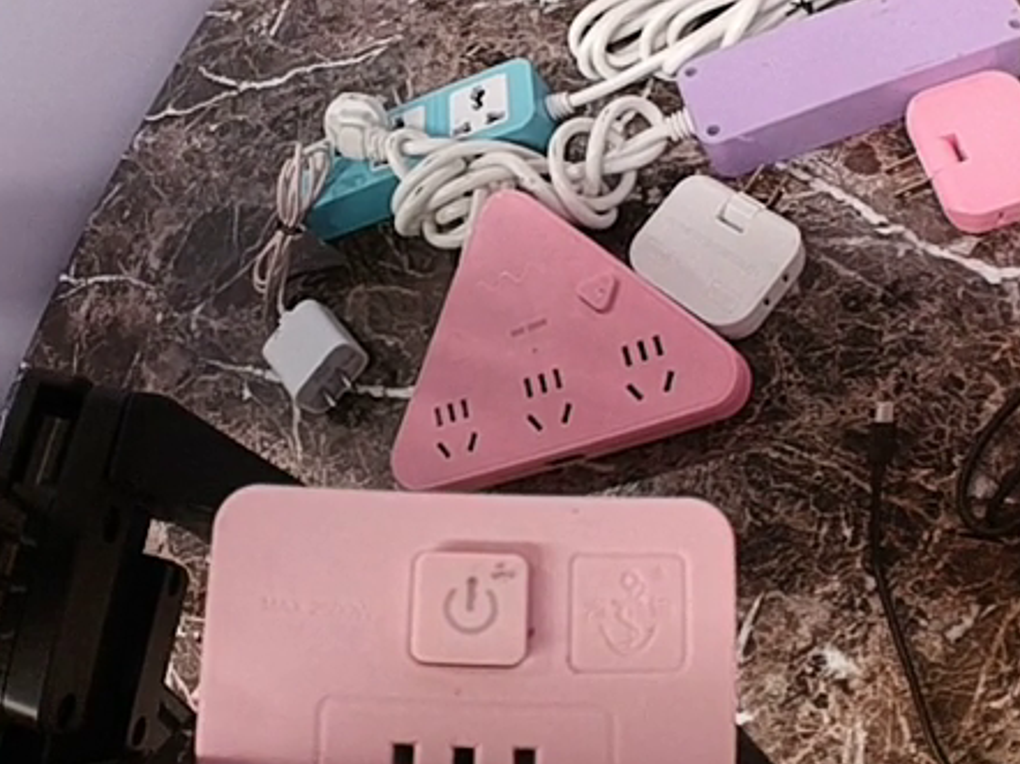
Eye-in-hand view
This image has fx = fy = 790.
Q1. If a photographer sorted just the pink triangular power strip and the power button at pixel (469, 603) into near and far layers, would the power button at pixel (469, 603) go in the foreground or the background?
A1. the foreground

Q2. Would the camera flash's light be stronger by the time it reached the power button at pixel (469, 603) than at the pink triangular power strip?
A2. yes

